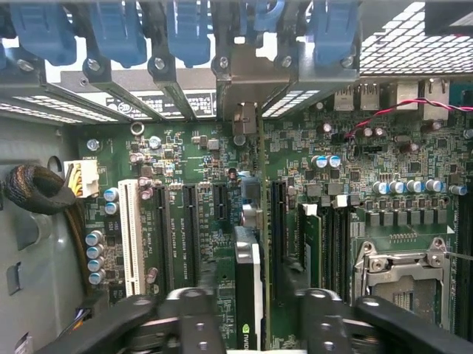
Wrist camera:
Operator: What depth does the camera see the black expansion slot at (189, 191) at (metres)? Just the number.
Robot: 0.200
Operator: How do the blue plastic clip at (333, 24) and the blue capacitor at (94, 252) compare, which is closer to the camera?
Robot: blue plastic clip
